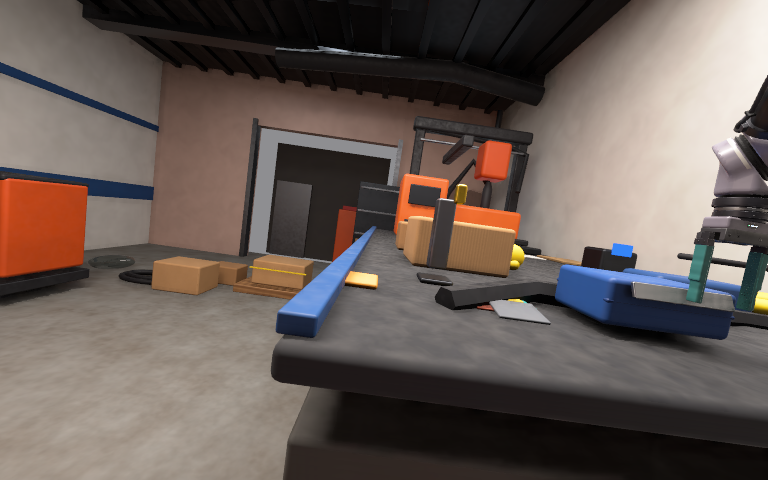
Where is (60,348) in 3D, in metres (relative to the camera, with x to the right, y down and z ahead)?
(-1.970, 0.661, 1.772)

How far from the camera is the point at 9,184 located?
6.907 feet

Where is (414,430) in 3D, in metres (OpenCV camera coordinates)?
(0.043, 0.266, 0.407)

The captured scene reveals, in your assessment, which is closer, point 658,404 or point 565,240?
point 658,404

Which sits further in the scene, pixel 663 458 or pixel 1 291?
pixel 1 291

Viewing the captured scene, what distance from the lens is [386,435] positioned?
39.0cm

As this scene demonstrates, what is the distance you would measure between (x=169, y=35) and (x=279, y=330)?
5226 mm

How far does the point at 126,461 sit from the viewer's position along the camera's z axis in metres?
1.120

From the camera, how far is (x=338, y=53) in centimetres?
369.6

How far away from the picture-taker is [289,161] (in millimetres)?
5903

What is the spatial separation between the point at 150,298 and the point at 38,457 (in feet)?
6.259

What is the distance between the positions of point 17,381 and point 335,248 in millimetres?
4455

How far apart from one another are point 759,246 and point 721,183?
0.120m

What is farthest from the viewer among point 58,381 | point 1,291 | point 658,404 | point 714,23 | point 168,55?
point 168,55

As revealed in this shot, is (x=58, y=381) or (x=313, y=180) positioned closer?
(x=58, y=381)

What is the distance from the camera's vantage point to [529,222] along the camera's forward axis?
3644mm

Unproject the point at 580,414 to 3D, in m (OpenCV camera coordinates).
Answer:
(0.225, 0.200, 0.334)

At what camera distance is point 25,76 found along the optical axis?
320.2 centimetres

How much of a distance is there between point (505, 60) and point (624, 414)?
4219 mm

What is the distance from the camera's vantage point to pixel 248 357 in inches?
77.63

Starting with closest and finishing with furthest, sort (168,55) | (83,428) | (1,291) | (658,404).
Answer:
(658,404), (83,428), (1,291), (168,55)

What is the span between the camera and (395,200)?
4.840 meters

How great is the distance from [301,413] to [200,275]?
311.9 cm
